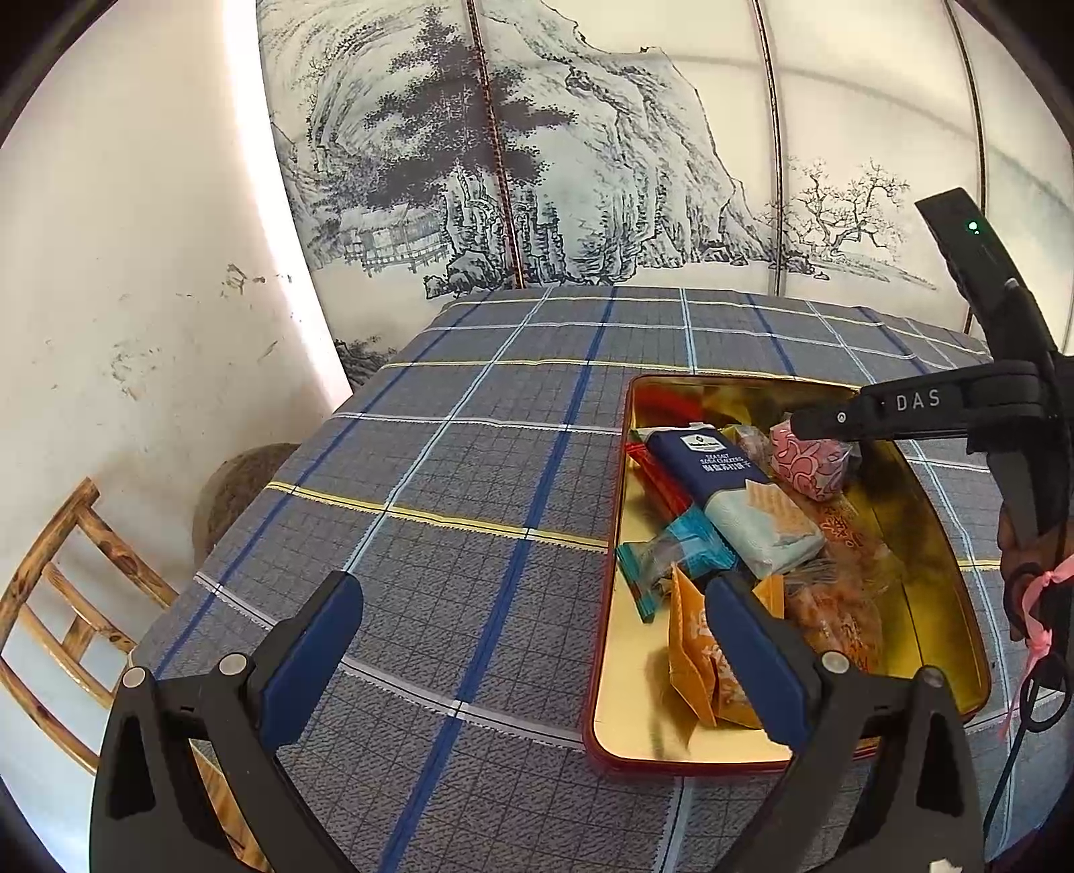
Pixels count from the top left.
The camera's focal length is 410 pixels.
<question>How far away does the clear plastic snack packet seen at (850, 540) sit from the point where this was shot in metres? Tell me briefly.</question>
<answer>The camera is 0.171 meters from the clear plastic snack packet seen at (850, 540).</answer>
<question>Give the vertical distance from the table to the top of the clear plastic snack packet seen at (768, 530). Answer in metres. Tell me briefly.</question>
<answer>Its top is 0.042 meters up.</answer>
